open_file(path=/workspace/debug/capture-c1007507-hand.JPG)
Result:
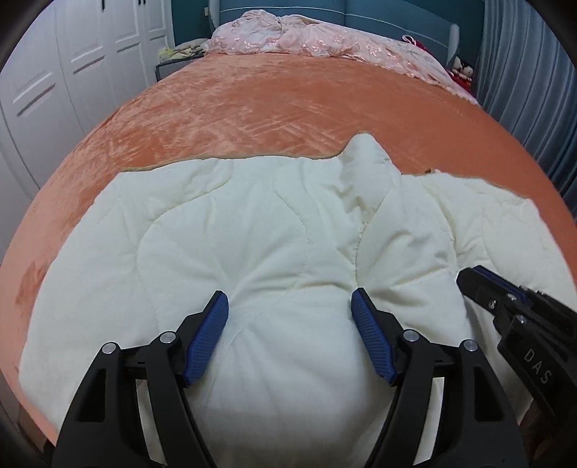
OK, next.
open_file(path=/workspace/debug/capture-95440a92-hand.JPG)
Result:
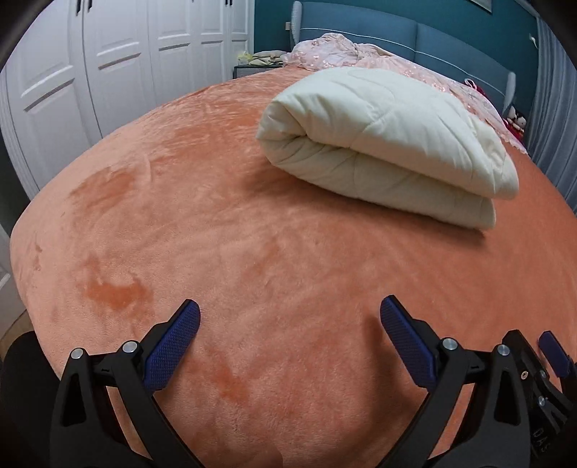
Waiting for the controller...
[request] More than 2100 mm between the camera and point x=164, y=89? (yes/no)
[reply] no
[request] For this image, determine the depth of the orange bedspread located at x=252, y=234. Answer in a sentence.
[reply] The camera is 155 mm from the orange bedspread located at x=252, y=234.
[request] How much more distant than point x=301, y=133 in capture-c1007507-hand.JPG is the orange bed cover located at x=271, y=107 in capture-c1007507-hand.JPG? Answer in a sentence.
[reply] The orange bed cover located at x=271, y=107 in capture-c1007507-hand.JPG sits 58 mm further back.
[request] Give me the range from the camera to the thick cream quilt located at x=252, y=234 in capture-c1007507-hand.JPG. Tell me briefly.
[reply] Looks like 135 mm.
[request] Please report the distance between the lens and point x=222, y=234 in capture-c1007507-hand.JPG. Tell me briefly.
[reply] Looks like 134 mm.
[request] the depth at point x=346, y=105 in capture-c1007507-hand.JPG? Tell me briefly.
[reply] Depth: 389 mm.
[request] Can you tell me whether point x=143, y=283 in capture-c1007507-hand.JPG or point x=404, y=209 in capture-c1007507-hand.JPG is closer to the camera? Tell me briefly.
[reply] Should be point x=143, y=283 in capture-c1007507-hand.JPG.
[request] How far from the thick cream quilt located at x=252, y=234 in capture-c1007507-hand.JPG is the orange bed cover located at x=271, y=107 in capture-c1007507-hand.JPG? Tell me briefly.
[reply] Straight line: 318 mm.
